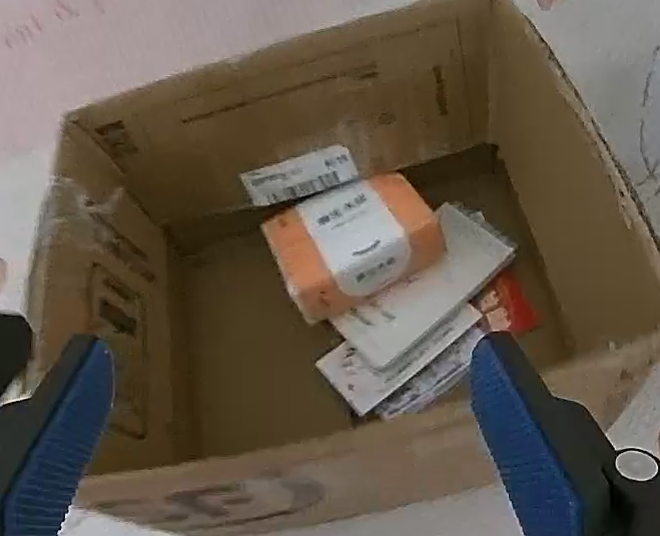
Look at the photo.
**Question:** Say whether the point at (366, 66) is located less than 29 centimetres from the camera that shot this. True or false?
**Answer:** False

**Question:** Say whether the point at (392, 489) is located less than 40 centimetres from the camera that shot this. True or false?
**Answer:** True

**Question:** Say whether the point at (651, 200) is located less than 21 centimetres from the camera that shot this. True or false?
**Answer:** False

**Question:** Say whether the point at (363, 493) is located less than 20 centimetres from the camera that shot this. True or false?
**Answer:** False

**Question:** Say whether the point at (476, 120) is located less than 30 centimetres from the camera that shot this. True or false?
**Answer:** False

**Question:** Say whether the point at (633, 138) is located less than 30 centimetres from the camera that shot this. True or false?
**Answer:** False

